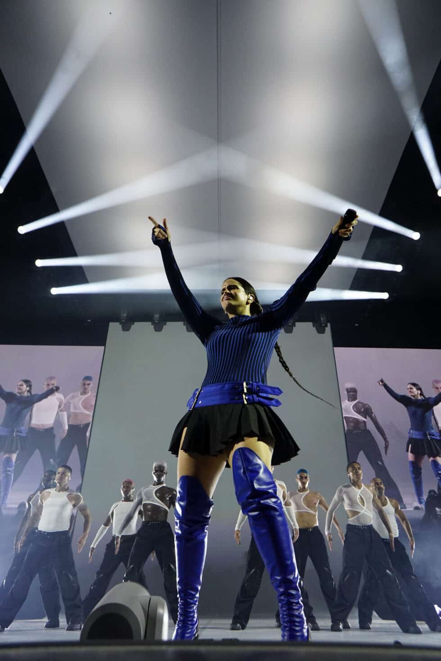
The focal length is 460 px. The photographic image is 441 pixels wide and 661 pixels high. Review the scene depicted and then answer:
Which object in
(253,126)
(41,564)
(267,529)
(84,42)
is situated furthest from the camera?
(41,564)

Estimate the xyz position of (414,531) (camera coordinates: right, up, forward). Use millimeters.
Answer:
(2449, -2534, 5758)

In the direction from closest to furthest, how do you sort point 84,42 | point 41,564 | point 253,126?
point 84,42 < point 253,126 < point 41,564

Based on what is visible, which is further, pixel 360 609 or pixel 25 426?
pixel 25 426

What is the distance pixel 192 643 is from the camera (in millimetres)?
603

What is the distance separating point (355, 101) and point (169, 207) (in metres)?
2.32

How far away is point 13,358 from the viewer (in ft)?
22.1

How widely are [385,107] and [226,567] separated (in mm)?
5462

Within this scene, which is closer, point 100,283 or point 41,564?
point 41,564

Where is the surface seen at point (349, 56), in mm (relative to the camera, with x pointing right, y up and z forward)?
(1060, 2255, 3754)

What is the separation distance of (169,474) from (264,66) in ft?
16.1

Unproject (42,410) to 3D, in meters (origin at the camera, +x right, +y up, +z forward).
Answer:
(-2.55, -1.15, 6.55)

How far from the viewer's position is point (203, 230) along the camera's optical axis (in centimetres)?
573

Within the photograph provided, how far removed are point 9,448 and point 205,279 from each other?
359 centimetres

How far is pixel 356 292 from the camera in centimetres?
685

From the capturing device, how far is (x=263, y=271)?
648cm

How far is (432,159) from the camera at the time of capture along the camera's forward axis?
15.2 ft

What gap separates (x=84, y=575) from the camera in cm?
560

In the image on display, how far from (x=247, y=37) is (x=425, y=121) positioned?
1.89 m

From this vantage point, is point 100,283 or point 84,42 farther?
point 100,283

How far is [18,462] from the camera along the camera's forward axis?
6203 millimetres

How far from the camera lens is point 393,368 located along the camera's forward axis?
22.4ft

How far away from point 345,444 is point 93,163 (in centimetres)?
486
